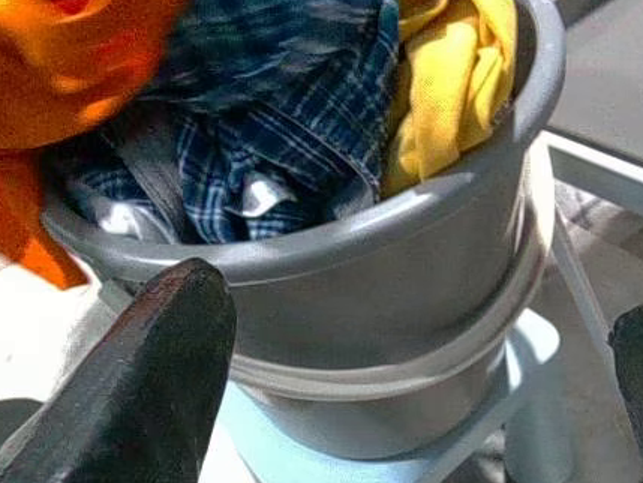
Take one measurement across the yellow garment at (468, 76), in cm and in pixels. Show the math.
Real size ~ 5.1 cm
Endpoints: (397, 75), (513, 78)
Apparent size = sqrt((513 - 397)**2 + (78 - 75)**2) = 116 px
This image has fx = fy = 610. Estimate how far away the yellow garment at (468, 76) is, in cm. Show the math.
Distance from the camera = focal length * real size / apparent size = 610 * 5.1 / 116 = 26.8 cm
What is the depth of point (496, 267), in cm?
36.1
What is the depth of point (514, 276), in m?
0.384
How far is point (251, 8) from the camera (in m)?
0.244
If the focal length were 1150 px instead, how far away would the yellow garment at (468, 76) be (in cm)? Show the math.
Distance from the camera = focal length * real size / apparent size = 1150 * 5.1 / 116 = 50.6 cm
